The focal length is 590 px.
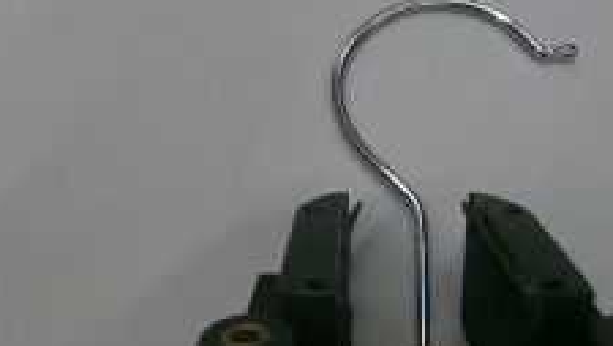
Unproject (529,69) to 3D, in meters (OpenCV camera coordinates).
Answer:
(0.048, -0.022, 0.126)

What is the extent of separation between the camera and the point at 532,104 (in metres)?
0.123

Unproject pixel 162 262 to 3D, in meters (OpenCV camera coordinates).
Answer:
(-0.027, 0.017, 0.113)

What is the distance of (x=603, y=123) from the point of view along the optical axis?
0.395 feet

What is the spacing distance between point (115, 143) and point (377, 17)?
0.062 meters

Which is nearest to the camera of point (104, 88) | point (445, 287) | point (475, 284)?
point (475, 284)

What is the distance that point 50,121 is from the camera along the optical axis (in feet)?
0.415

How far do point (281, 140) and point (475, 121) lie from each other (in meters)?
0.040

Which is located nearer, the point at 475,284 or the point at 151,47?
the point at 475,284

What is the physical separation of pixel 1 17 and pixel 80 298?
0.224 feet

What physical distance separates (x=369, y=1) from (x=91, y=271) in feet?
0.269

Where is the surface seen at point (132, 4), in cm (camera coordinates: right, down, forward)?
(-3.9, -3.8, 13.7)

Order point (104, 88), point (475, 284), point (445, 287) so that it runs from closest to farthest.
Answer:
1. point (475, 284)
2. point (445, 287)
3. point (104, 88)

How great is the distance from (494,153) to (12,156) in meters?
0.098

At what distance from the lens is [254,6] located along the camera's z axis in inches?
5.35

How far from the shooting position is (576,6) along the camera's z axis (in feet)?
0.434

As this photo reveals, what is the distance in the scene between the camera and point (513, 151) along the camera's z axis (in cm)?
11.9

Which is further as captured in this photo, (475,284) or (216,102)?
(216,102)

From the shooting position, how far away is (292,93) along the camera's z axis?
12.7 centimetres

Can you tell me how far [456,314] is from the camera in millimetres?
106

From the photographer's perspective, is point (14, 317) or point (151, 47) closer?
point (14, 317)

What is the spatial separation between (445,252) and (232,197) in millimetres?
43

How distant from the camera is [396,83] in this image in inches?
4.98
